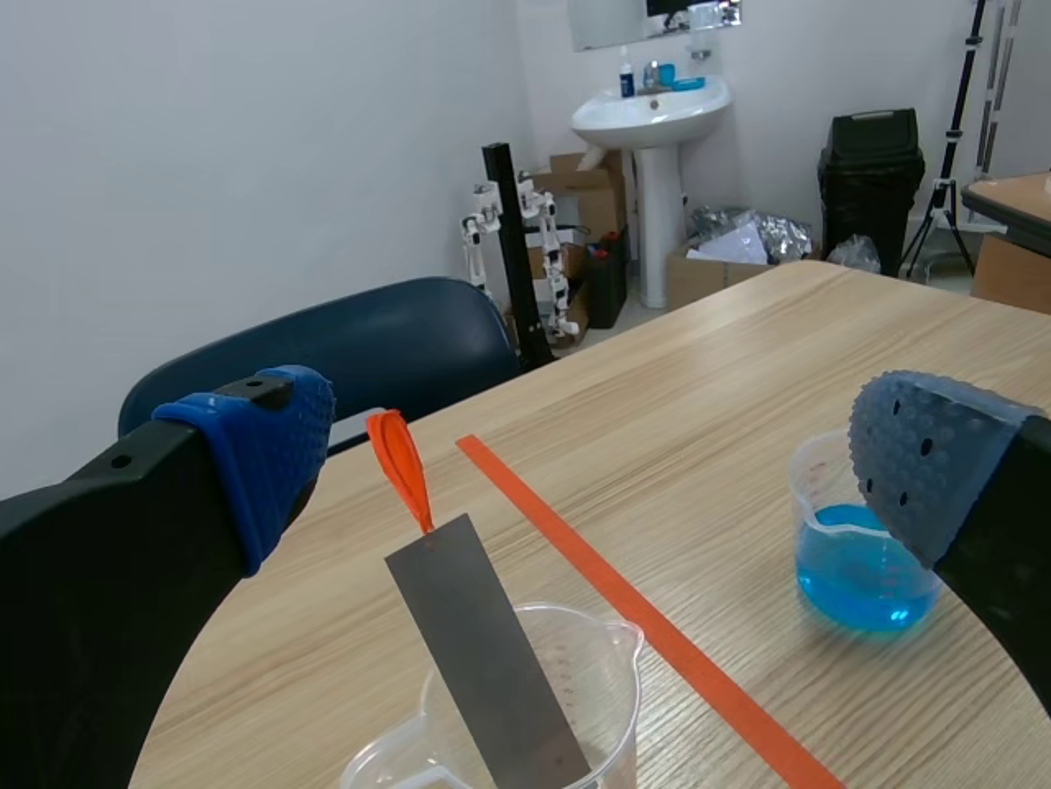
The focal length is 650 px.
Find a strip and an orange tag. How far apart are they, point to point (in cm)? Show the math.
Strip: at (746, 715), depth: about 33.0 cm
Orange tag: at (388, 431), depth: about 28.5 cm
Offset in the image plane: about 22.8 cm
Depth offset = 33.0 - 28.5 = 4.5 cm
Total distance = sqrt(offset in the image plane^2 + depth offset^2) = sqrt(22.8^2 + 4.5^2) = 23.2 cm
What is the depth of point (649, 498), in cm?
48.5
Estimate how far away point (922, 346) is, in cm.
61.0
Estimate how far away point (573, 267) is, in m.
2.329
